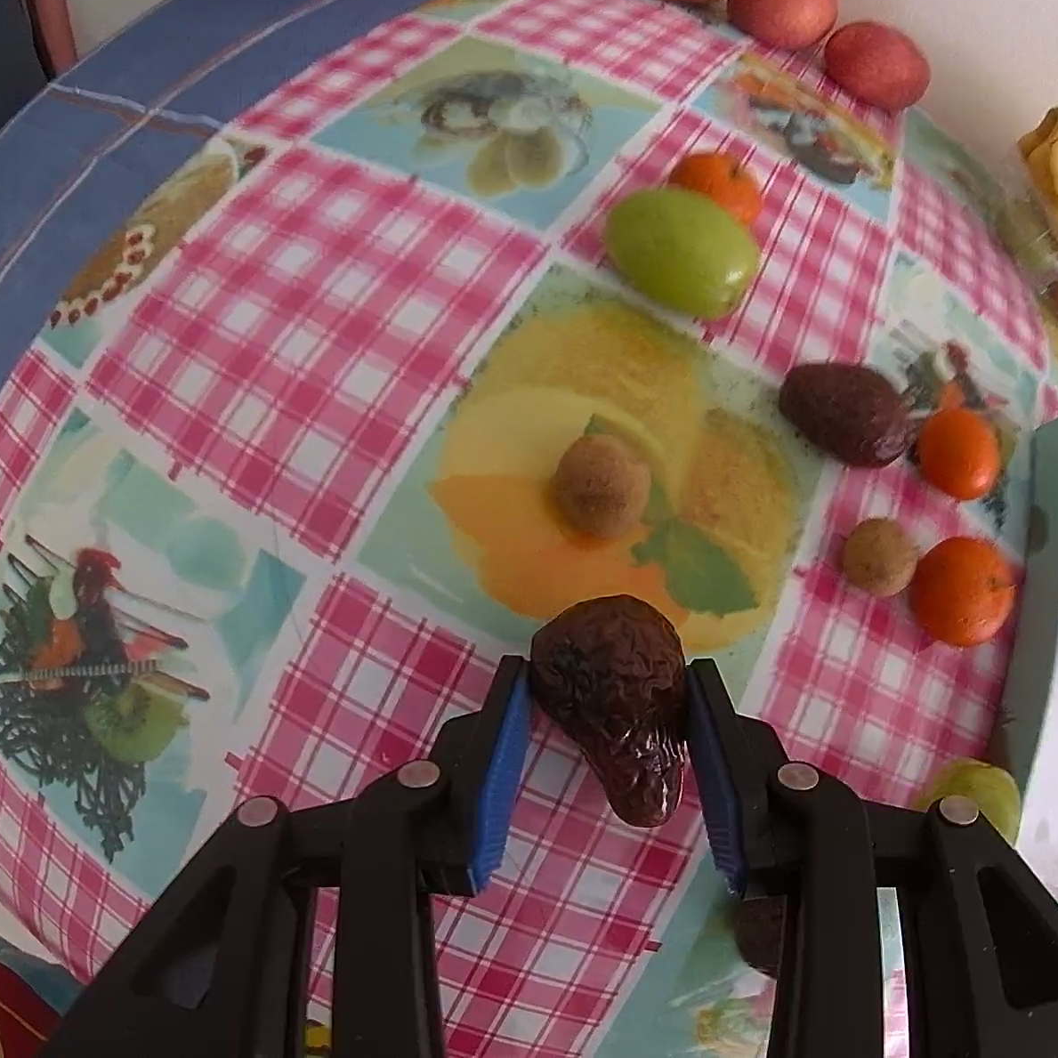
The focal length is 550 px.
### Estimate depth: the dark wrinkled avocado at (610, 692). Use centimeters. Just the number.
10.4

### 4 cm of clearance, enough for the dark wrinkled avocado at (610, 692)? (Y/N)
Y

